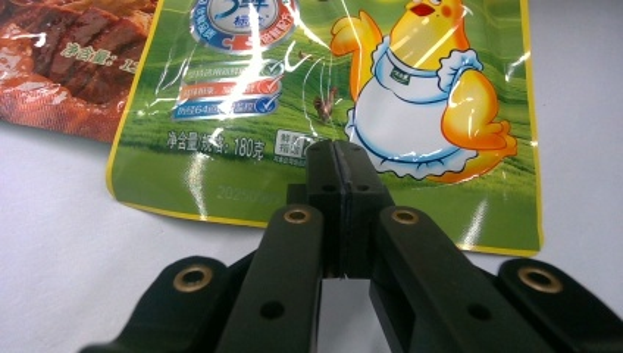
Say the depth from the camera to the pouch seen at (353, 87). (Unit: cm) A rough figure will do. about 11 centimetres
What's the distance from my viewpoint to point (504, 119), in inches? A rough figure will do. about 4 inches
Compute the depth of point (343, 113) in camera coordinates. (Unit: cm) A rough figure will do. about 11 centimetres
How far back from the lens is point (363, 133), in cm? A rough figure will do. about 11 centimetres
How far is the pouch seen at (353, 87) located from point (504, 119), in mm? about 55 millimetres
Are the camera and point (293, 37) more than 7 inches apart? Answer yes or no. no
